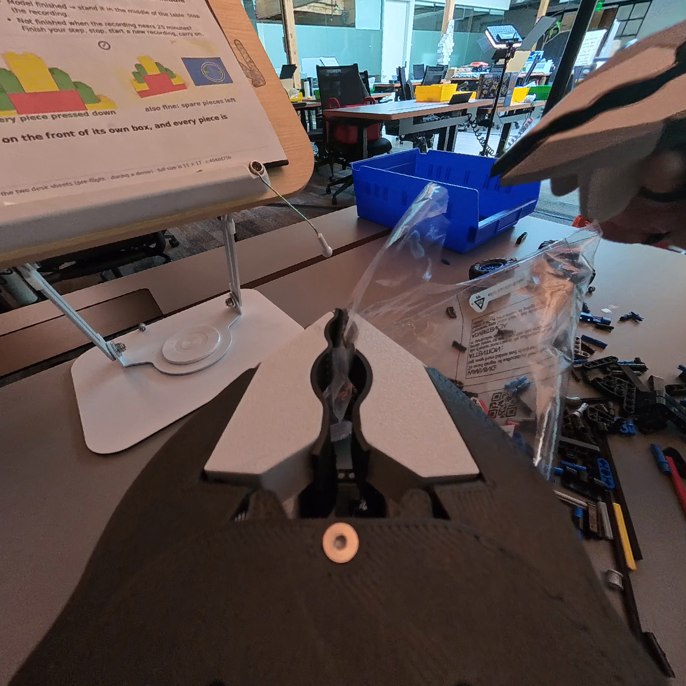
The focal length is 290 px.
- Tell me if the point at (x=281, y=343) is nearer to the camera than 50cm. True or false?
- True
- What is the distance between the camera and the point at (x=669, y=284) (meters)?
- Roughly 0.400m
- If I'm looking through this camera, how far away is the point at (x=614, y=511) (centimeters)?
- Roughly 19.6cm
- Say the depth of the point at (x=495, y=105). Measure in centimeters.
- Roughly 236.4cm
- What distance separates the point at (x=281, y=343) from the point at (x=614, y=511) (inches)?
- Roughly 12.3in
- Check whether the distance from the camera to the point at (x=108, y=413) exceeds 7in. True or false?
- True
